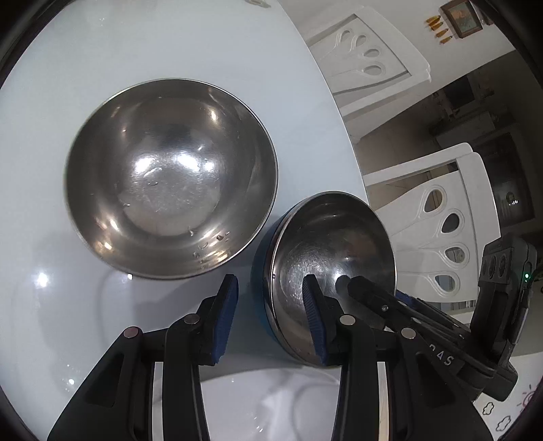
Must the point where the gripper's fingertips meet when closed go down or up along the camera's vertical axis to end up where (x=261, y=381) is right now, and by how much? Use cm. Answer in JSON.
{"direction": "down", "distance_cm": 10.0}

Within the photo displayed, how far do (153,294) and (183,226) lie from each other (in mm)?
56

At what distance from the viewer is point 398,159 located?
1769 mm

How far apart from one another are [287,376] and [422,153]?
10.220 feet

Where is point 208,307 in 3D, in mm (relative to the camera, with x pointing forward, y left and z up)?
(89, 28, -36)

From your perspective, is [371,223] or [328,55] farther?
[328,55]

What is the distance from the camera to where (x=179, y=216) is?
0.123 meters

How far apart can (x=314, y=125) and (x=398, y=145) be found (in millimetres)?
2261

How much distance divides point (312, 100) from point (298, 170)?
0.124 metres

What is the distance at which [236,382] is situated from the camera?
14.4 centimetres

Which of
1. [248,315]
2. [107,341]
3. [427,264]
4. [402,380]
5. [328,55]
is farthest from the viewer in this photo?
[328,55]

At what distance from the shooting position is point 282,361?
0.167 meters

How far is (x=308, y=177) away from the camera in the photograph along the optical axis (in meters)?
0.214

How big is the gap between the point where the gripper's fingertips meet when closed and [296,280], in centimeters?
3.6

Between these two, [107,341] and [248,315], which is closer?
[107,341]

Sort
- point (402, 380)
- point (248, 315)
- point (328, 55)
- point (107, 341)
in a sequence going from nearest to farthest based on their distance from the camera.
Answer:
point (402, 380), point (107, 341), point (248, 315), point (328, 55)

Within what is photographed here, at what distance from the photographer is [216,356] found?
0.067 m

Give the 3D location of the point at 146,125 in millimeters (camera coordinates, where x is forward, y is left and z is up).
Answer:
(100, 75, 64)

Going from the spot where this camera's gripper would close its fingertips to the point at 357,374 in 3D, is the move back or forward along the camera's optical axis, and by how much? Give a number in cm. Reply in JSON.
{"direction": "back", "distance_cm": 8.1}

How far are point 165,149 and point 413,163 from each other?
1.413 feet

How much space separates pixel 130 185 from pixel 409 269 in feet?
1.536

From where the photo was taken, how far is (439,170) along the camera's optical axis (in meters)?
0.318

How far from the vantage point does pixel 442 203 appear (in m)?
0.308

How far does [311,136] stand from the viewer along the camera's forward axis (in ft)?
0.744

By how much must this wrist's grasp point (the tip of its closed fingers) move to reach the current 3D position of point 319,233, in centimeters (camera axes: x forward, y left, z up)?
(3.0, -3.9, 3.2)

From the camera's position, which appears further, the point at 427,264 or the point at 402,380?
the point at 427,264

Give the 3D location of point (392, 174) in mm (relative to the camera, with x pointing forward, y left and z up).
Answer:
(367, -252, 115)
